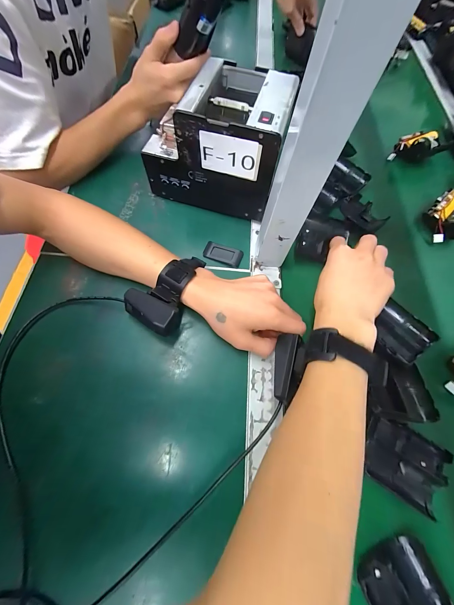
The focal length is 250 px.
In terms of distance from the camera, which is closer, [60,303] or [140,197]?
[60,303]

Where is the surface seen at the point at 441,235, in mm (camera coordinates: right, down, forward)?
(344, -110, 389)

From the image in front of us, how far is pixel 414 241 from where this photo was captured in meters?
0.40

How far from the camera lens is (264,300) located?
0.28 m

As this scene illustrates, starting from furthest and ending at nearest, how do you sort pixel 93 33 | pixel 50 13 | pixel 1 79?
pixel 93 33 → pixel 50 13 → pixel 1 79

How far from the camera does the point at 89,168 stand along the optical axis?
42.0 cm

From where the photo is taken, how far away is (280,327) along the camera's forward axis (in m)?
0.28

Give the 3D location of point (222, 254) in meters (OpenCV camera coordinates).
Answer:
(-0.006, -0.073, 0.362)

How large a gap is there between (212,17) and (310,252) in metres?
0.33

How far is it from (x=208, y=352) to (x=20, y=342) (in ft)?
0.74

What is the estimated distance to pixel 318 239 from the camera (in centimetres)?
37.3

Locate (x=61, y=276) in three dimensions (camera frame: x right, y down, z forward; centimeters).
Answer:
(-22.5, -3.8, 34.0)

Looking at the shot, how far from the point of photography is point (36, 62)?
0.29m

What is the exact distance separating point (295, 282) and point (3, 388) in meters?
0.38

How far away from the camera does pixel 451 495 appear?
304 millimetres

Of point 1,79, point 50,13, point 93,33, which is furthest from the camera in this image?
point 93,33

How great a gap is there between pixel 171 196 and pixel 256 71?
199 mm

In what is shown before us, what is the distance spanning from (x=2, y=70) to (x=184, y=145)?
21.6 centimetres

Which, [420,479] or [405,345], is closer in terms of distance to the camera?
[420,479]

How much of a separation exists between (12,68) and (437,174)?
2.402ft

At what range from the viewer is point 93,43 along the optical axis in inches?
15.74

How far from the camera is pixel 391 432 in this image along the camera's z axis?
0.28m
